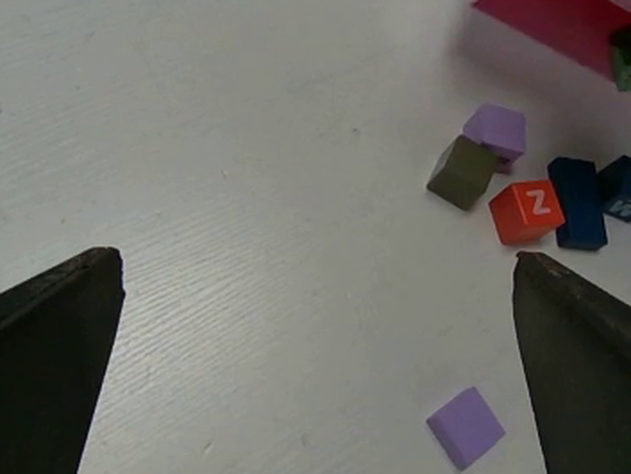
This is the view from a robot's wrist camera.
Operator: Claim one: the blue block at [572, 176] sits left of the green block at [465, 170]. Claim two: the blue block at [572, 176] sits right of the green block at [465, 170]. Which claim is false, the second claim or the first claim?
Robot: the first claim
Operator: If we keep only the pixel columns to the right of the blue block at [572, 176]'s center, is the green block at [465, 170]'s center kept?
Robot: no
